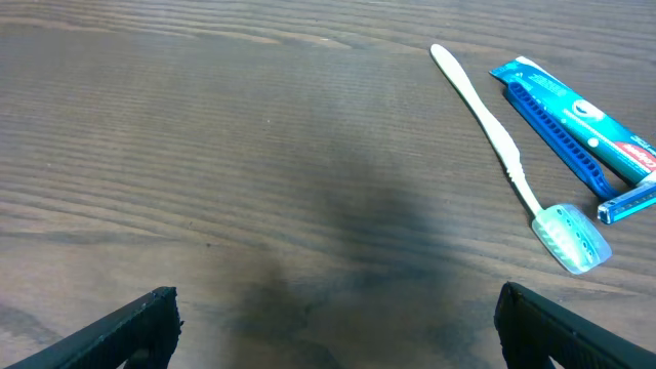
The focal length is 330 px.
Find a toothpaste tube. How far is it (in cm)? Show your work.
Position in the image: (616, 145)
Edges: (568, 131), (591, 103)
Apparent size = √((591 − 568)² + (131 − 103)²) = 36 px
True size ≈ 2.3 cm
Distance = focal length × true size / apparent size = 330 × 2.3 / 36 = 21.1 cm
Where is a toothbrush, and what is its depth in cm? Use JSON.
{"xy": [570, 237], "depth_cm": 17.8}
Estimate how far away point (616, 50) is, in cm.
27.0
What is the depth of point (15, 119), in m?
0.247
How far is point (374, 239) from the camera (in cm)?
19.4
